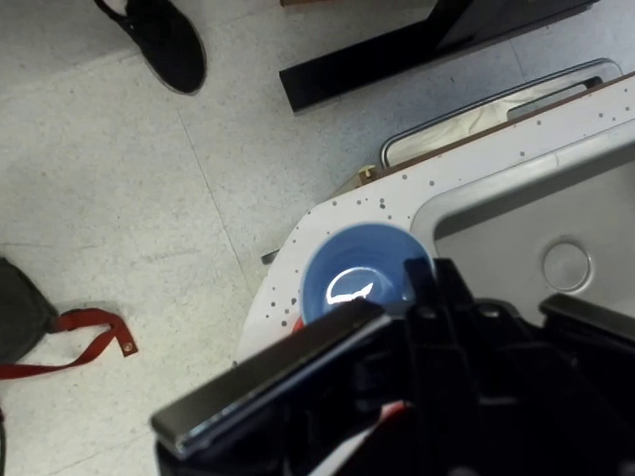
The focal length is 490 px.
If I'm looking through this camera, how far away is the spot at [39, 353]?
~0.850 metres

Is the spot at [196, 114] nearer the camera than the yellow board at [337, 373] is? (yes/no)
not in view

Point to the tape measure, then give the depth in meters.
not in the image

